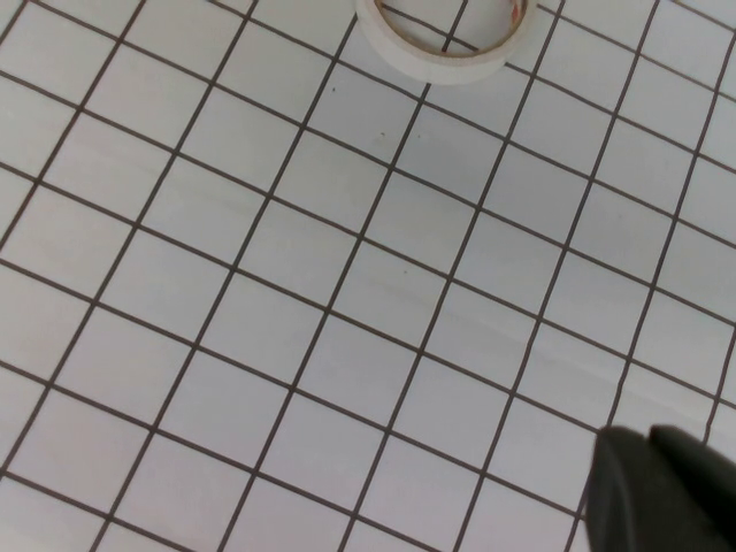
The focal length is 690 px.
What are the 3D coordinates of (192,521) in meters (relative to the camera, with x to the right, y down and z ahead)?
(-0.073, 0.104, 0.306)

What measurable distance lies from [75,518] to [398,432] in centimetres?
14.5

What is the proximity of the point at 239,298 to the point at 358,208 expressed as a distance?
7.2 cm

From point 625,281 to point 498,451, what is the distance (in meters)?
0.109

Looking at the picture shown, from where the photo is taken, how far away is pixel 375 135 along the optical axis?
34.9cm

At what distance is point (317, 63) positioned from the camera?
1.152 ft

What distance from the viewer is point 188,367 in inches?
12.47

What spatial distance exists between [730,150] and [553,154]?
0.101m

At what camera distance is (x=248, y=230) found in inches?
13.05

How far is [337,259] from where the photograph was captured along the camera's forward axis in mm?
335

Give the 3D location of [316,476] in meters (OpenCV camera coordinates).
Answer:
(-0.019, 0.088, 0.317)

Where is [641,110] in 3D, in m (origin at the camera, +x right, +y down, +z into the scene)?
(0.150, -0.092, 0.374)

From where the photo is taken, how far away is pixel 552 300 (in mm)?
348

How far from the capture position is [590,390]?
1.124ft

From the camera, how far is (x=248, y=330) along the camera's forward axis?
32.3 centimetres

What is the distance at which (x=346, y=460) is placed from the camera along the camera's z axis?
0.320 m

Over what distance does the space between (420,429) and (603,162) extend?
169 millimetres

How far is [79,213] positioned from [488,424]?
0.215 meters
